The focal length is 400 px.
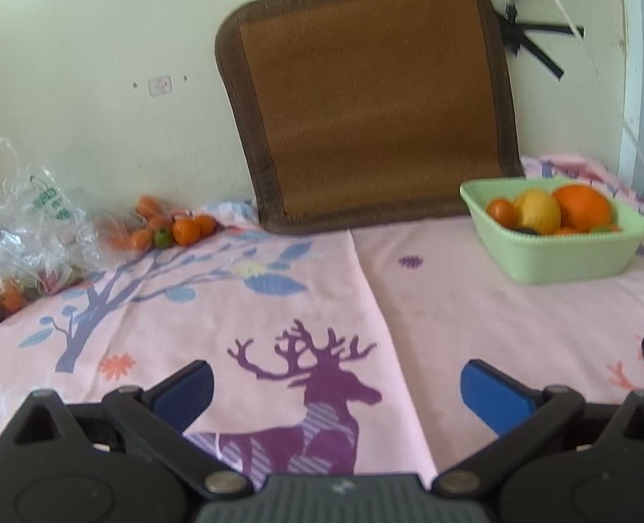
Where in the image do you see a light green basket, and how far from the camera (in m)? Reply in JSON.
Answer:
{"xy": [566, 258], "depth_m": 0.290}

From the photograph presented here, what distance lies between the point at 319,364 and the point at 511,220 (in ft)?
0.699

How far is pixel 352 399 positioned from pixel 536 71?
0.548m

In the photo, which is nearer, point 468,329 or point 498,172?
point 468,329

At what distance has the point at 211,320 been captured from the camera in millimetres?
333

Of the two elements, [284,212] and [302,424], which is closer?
[302,424]

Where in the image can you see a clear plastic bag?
(10, 237)

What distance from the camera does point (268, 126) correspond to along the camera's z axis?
512 millimetres

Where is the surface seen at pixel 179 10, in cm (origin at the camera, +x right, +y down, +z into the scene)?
(-19.7, -34.1, 43.3)

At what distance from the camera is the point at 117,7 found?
0.416 meters

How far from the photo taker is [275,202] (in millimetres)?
555

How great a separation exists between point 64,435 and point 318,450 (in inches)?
6.50

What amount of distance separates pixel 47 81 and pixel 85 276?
31.6cm

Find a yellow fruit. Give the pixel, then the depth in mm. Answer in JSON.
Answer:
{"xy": [538, 211], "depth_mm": 326}

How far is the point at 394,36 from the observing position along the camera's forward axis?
1.485 ft

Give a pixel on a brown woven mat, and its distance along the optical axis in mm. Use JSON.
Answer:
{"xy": [370, 104], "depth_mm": 497}

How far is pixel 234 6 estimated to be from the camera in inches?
17.21

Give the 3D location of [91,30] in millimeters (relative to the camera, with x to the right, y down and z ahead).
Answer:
(-338, -334, 427)

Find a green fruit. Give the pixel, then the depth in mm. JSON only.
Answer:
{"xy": [163, 238], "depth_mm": 497}

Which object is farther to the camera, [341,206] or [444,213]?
[341,206]

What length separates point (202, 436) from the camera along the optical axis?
0.721 feet

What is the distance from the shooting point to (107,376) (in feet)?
0.906

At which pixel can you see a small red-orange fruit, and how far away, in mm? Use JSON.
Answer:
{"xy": [501, 211], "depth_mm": 328}
